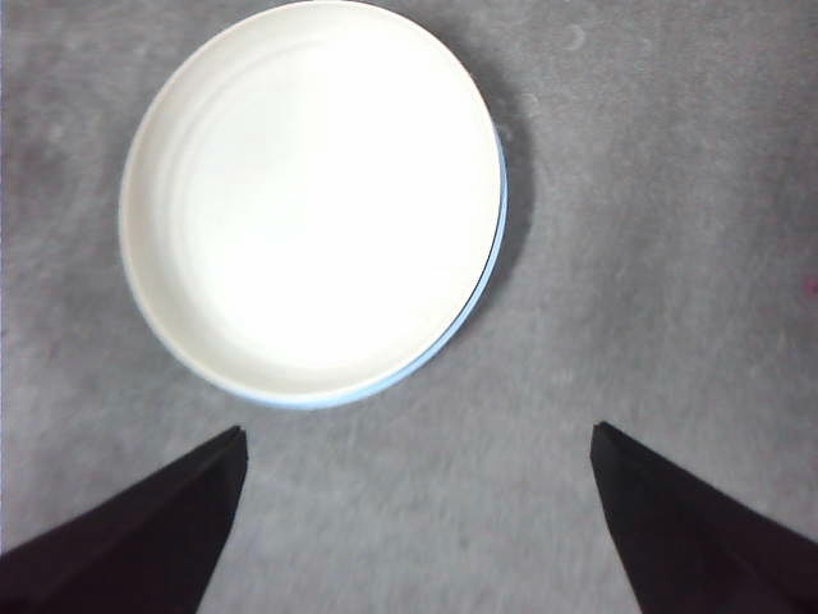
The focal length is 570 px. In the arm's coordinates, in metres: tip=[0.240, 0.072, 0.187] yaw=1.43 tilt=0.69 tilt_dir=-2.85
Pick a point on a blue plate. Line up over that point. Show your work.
Blue plate: at (491, 264)
Going straight down, the gripper lands at: (529, 449)
Gap right in the picture ≈ -0.011 m
Gap up in the picture ≈ 0.084 m
Picture right, in the arm's axes = (cos(yaw), sin(yaw)) = (cos(1.43), sin(1.43)) = (0.140, 0.990)
Picture up, in the arm's axes = (-sin(yaw), cos(yaw)) = (-0.990, 0.140)
Move = gap right · picture right + gap up · picture up = -0.011 · (0.140, 0.990) + 0.084 · (-0.990, 0.140) = (-0.085, 0.001) m
New position = tip + move = (0.240, 0.072) + (-0.085, 0.001) = (0.155, 0.073) m
Length of the move = √((-0.085)² + 0.001²) = 0.085 m
Already lined up (within 0.02 m)? 0.085 ≥ 0.02, so no
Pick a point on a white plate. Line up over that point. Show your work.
White plate: at (308, 206)
Going straight down, the gripper lands at: (529, 449)
Gap right in the picture ≈ -0.115 m
Gap up in the picture ≈ 0.129 m
Picture right, in the arm's axes = (cos(yaw), sin(yaw)) = (cos(1.43), sin(1.43)) = (0.140, 0.990)
Picture up, in the arm's axes = (-sin(yaw), cos(yaw)) = (-0.990, 0.140)
Move = gap right · picture right + gap up · picture up = -0.115 · (0.140, 0.990) + 0.129 · (-0.990, 0.140) = (-0.144, -0.096) m
New position = tip + move = (0.240, 0.072) + (-0.144, -0.096) = (0.096, -0.024) m
Length of the move = √((-0.144)² + (-0.096)²) = 0.173 m
Already lined up (within 0.02 m)? 0.173 ≥ 0.02, so no
